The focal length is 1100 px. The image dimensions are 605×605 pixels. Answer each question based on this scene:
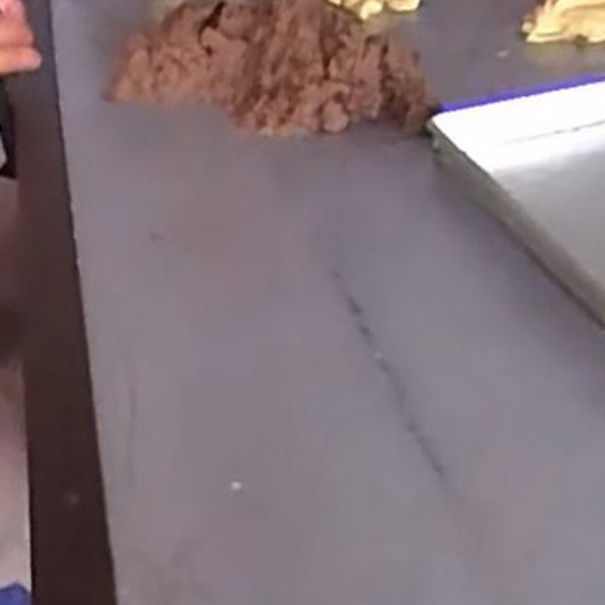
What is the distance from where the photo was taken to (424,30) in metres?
1.104

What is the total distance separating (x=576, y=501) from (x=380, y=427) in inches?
4.01

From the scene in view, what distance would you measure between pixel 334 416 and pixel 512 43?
55.7 centimetres

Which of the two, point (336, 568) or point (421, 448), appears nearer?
point (336, 568)

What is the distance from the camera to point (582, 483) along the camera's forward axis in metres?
0.492

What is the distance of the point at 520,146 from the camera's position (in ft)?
2.707

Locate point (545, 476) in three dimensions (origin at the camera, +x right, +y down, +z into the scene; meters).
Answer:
(0.111, 0.080, 0.501)

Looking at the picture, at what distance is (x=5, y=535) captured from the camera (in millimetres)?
814

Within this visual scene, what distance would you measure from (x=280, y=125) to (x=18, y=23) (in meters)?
0.217

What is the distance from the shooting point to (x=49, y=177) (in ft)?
2.639

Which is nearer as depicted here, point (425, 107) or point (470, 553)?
point (470, 553)

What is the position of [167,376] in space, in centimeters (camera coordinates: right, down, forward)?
(-7.4, 4.1, 59.7)

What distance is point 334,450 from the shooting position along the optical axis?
0.524 m

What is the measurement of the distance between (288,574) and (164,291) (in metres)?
0.258

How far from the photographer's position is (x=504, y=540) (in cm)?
46.3

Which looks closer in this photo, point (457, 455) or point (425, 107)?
point (457, 455)

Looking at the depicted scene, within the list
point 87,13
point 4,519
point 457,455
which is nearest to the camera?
point 457,455

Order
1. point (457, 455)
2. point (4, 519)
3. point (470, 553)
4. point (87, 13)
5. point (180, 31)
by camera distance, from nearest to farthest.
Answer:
point (470, 553) < point (457, 455) < point (4, 519) < point (180, 31) < point (87, 13)

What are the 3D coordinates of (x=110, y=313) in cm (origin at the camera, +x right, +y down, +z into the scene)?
(-11.2, 0.7, 63.8)

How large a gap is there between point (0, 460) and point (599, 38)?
61.6 centimetres

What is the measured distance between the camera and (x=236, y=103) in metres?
0.940

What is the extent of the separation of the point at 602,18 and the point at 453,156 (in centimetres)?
29.0

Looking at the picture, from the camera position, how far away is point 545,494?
1.604 ft
